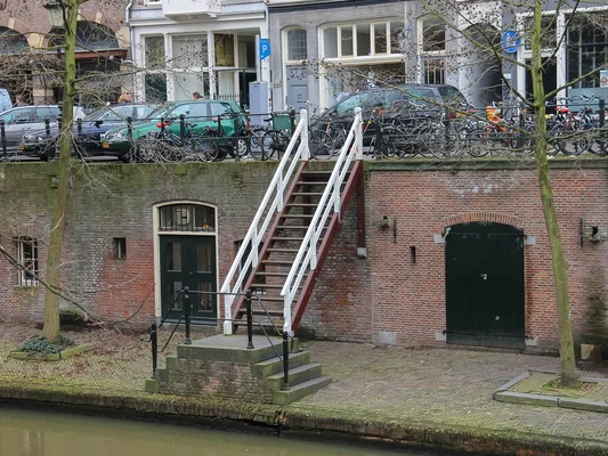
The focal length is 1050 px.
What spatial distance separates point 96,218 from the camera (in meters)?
21.2

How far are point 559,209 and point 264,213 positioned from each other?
5582 millimetres

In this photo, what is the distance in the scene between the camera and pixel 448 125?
1822 centimetres

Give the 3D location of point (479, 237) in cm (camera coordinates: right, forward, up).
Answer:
(299, 1783, -16)

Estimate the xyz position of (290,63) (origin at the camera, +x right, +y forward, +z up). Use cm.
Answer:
(-40, 3033, 477)

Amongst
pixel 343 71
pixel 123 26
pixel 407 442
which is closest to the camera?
pixel 407 442

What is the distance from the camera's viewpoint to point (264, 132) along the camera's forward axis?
21125 mm

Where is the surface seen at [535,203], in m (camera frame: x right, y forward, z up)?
(3.83, 17.36, 0.41)

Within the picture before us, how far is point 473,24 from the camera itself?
14470mm

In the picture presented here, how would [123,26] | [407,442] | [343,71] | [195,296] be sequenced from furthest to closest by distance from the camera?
[123,26] → [195,296] → [343,71] → [407,442]

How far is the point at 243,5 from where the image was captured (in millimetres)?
30671

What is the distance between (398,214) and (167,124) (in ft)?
19.5

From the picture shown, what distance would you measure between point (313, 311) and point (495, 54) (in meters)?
6.87

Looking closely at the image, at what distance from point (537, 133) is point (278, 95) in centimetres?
1687

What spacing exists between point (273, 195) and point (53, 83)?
4.52m

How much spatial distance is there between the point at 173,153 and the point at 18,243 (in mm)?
4256

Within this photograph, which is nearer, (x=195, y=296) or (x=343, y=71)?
(x=343, y=71)

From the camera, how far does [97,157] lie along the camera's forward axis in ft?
74.0

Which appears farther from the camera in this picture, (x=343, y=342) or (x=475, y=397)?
(x=343, y=342)

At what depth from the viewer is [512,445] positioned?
13.0 m

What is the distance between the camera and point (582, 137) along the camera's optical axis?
1507cm

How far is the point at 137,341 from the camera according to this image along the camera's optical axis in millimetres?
19780

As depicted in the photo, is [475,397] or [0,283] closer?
[475,397]
